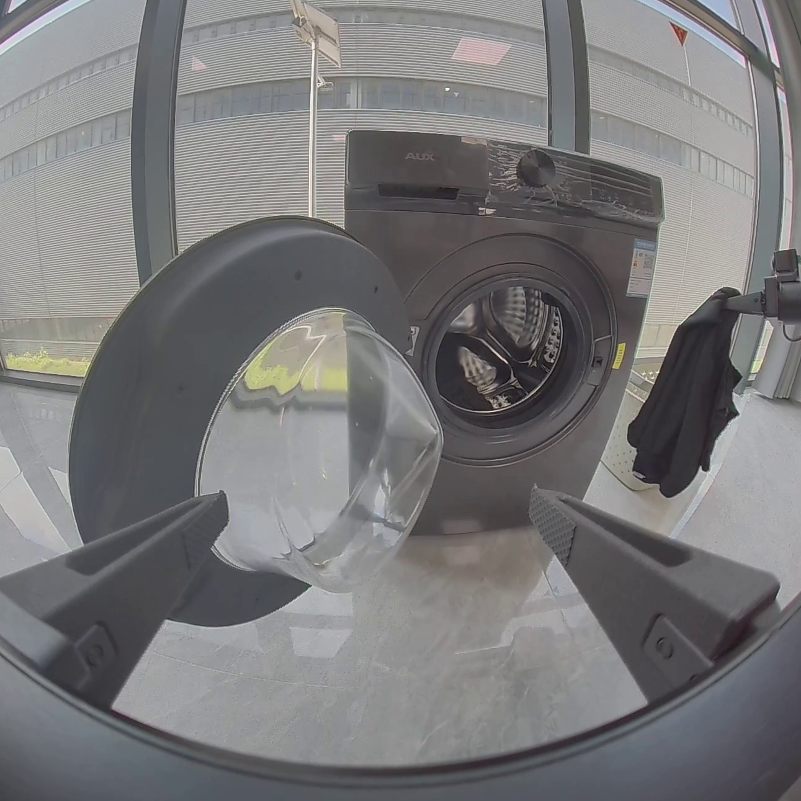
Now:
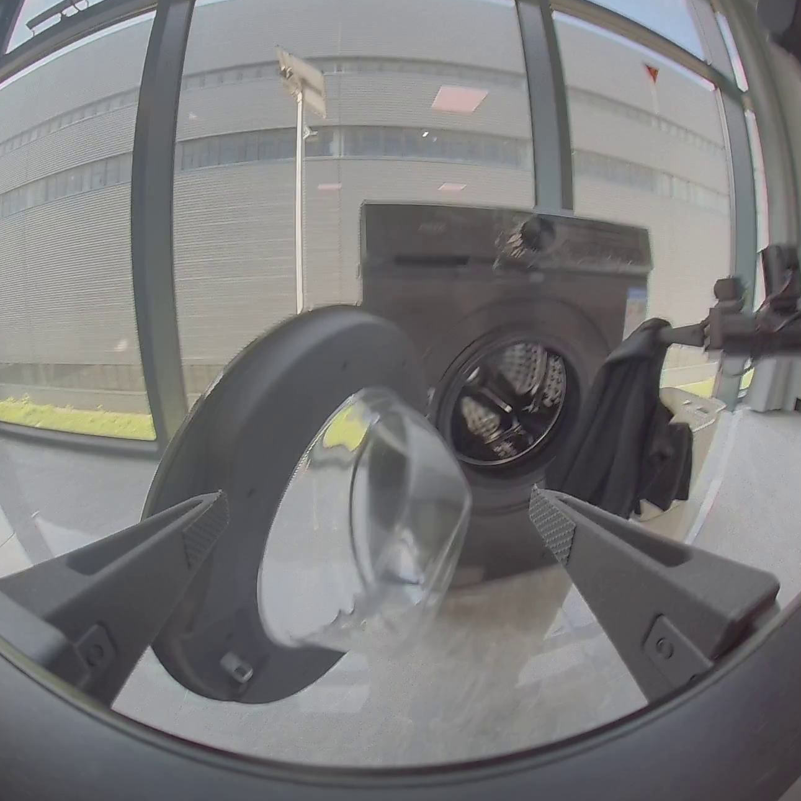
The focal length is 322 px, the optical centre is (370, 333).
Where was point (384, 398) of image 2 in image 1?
[349, 318]
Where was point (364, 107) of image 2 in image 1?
[374, 56]
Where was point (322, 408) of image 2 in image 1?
[275, 317]
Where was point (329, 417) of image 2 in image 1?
[282, 327]
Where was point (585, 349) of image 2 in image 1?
[586, 299]
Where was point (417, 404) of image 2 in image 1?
[393, 336]
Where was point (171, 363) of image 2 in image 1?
hidden
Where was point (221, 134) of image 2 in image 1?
[228, 85]
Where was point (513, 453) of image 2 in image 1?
[505, 405]
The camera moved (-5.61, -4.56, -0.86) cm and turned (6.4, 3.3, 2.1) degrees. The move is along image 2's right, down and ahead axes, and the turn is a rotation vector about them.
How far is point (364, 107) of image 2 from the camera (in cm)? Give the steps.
Same point in image 1: (374, 56)
Lens distortion: too large to triangulate
Depth by eye ≈ 102.8 cm
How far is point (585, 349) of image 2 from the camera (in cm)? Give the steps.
Same point in image 1: (586, 299)
Lens distortion: too large to triangulate
Depth by eye ≈ 55.5 cm
